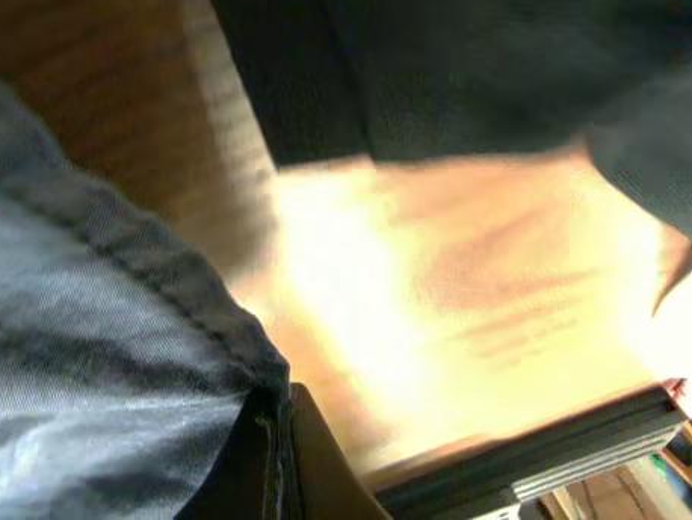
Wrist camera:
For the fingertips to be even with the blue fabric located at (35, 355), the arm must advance 1.9 cm.
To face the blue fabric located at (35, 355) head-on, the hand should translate 5.5 cm left and 0.2 cm up.
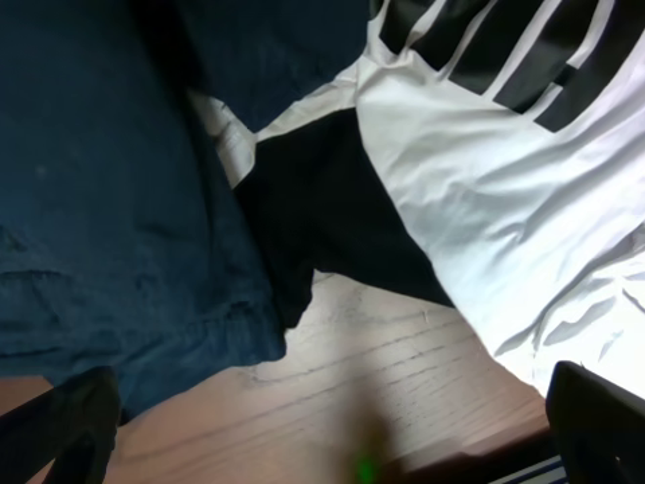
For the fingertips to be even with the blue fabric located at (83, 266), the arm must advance 14.5 cm.
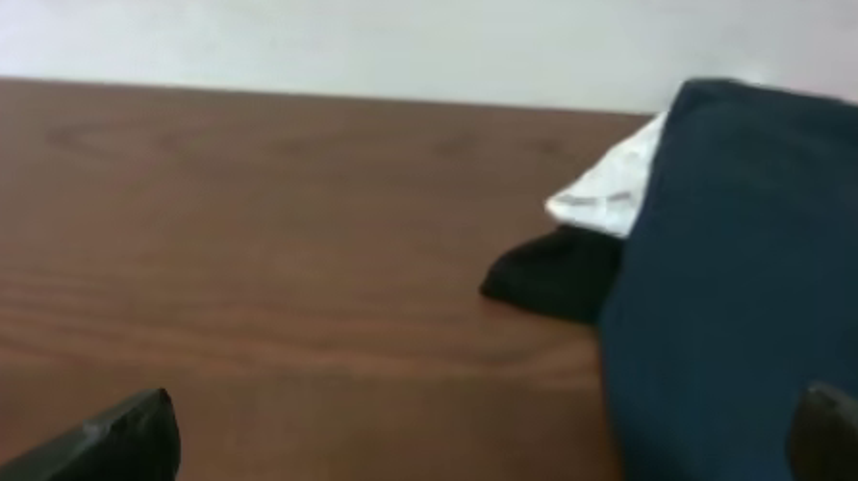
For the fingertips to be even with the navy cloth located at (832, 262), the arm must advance 27.0 cm.
